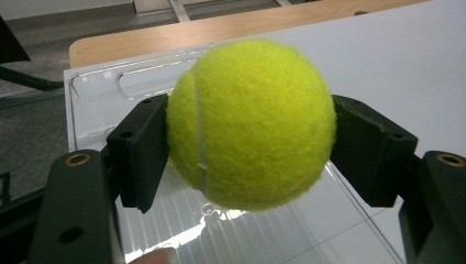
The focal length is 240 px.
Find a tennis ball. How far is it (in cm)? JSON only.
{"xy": [251, 122], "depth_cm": 8.1}
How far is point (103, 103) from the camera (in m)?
0.272
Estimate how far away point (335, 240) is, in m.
0.204
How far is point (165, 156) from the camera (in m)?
0.101
